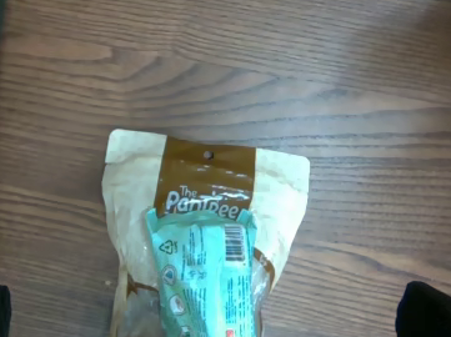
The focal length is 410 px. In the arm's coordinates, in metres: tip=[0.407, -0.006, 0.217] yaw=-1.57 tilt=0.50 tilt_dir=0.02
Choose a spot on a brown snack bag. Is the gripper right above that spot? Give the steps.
Brown snack bag: pixel (210, 181)
Spot straight below the gripper: (198, 217)
Offset right in the image: about 0.007 m
Offset up in the image: about 0.024 m
Image right, in the arm's axes = (cos(yaw), sin(yaw)) = (cos(-1.57), sin(-1.57)) = (0.001, -1.000)
Image up, in the arm's axes = (-sin(yaw), cos(yaw)) = (1.000, 0.001)
Move = offset right * image right + offset up * image up = 0.007 * (0.001, -1.000) + 0.024 * (1.000, 0.001) = (0.024, -0.007) m
Goal = tip + move = (0.407, -0.006) + (0.024, -0.007) = (0.431, -0.013) m
Distance to move = sqrt(0.024^2 + (-0.007)^2) = 0.025 m
Lined up (within 0.02 m)? 0.025 >= 0.02, so no
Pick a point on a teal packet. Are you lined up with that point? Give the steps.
Teal packet: pixel (216, 293)
Spot straight below the gripper: (198, 217)
Offset right in the image: about 0.012 m
Offset up in the image: about -0.049 m
Image right, in the arm's axes = (cos(yaw), sin(yaw)) = (cos(-1.57), sin(-1.57)) = (0.001, -1.000)
Image up, in the arm's axes = (-sin(yaw), cos(yaw)) = (1.000, 0.001)
Move = offset right * image right + offset up * image up = 0.012 * (0.001, -1.000) + (-0.049) * (1.000, 0.001) = (-0.049, -0.012) m
Goal = tip + move = (0.407, -0.006) + (-0.049, -0.012) = (0.358, -0.018) m
Distance to move = sqrt((-0.049)^2 + (-0.012)^2) = 0.050 m
Lined up (within 0.02 m)? 0.050 >= 0.02, so no
